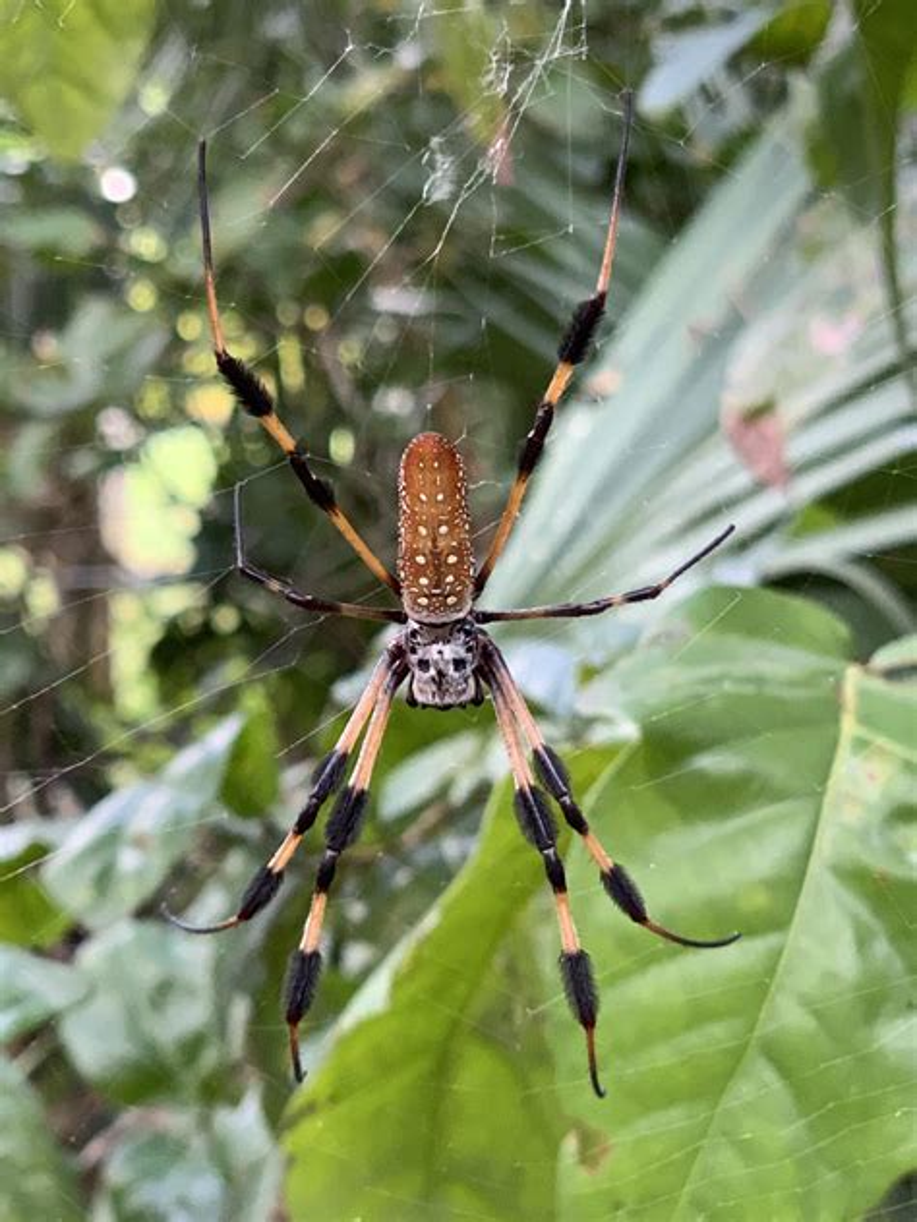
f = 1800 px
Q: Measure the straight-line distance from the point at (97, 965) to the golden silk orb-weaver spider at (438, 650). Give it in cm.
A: about 6 cm
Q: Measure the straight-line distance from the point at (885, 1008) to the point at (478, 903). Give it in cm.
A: about 4 cm
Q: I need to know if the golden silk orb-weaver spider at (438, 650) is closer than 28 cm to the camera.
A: yep
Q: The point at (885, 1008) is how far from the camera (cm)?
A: about 16 cm
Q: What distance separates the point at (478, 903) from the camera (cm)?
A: about 18 cm
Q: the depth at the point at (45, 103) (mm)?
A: about 205 mm
